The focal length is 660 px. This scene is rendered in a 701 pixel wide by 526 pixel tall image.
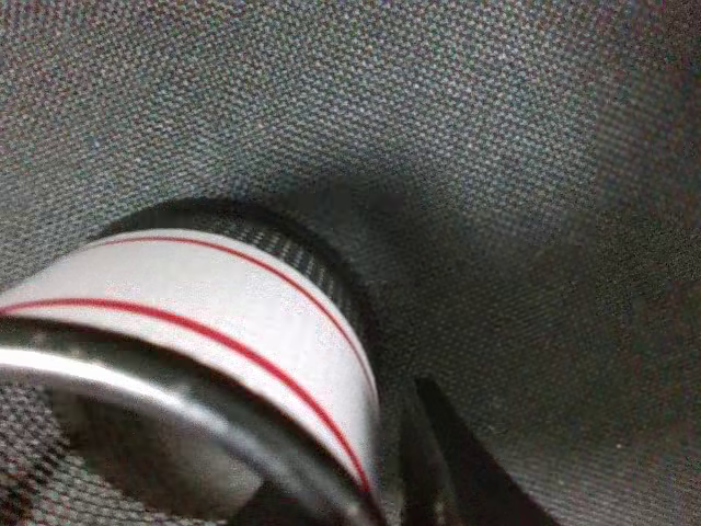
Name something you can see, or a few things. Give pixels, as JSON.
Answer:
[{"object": "cup", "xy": [219, 318]}]

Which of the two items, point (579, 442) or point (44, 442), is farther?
point (579, 442)

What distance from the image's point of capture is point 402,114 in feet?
0.494

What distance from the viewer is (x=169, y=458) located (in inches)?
6.24

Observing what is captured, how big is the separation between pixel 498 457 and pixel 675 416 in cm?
4.5

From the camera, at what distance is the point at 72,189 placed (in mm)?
155

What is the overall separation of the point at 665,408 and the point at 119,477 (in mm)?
134

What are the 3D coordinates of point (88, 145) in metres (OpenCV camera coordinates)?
(-0.059, -0.026, 0.153)

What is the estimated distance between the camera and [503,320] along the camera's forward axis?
16.3 centimetres

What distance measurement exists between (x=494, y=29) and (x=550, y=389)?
0.087 metres

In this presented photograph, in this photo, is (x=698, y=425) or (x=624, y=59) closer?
(x=624, y=59)

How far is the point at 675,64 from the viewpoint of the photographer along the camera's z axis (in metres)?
0.148

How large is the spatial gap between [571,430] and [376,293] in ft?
0.200

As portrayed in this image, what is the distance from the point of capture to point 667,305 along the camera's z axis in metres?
0.161

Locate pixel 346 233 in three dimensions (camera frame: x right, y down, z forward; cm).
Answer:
(-0.1, -0.6, 15.7)

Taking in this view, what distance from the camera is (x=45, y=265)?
160 millimetres

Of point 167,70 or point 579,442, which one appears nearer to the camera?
point 167,70

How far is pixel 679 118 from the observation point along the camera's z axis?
0.151m
